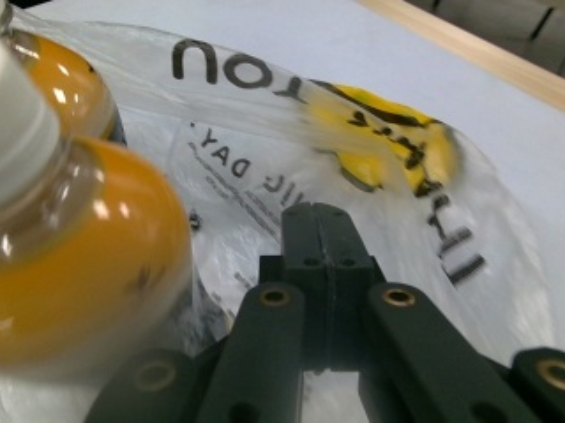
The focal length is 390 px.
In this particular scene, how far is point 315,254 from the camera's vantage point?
3.33 inches

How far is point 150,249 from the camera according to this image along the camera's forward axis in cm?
8.8

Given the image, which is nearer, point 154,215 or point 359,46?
point 154,215

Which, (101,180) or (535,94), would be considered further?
(535,94)

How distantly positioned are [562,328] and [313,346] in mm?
179

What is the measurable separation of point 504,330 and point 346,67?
0.755 ft

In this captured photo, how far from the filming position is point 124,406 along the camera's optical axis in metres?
0.051

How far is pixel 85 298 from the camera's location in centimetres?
7.9

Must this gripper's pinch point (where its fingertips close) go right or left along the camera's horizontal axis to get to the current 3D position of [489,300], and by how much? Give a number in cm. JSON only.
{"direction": "right", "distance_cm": 9.9}

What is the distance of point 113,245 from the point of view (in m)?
0.081

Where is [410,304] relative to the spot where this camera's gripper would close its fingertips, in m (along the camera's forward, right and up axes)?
(-0.043, 0.015, -0.010)

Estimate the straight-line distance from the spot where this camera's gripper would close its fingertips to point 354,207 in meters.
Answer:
0.116

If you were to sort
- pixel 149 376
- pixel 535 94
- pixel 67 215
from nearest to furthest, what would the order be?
1. pixel 149 376
2. pixel 67 215
3. pixel 535 94

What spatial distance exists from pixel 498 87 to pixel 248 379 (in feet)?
1.076

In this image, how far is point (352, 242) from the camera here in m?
0.089

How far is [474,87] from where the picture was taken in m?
0.303

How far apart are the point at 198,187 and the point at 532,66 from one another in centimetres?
31.7

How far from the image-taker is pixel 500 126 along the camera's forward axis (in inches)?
10.91

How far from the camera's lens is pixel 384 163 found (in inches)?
8.57

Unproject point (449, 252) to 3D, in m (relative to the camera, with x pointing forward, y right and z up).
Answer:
(0.201, 0.087, -0.022)

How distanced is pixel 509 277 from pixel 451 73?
0.608 feet

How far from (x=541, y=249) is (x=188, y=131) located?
0.226 metres

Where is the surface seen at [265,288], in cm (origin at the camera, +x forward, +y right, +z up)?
(7.4, -0.3, -1.5)

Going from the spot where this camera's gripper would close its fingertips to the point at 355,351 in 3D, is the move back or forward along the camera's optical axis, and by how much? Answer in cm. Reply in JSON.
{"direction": "back", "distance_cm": 3.3}

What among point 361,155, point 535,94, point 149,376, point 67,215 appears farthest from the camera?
point 535,94

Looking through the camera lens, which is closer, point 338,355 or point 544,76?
point 338,355

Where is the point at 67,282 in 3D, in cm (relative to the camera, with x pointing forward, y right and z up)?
(7.7, -4.4, -1.5)
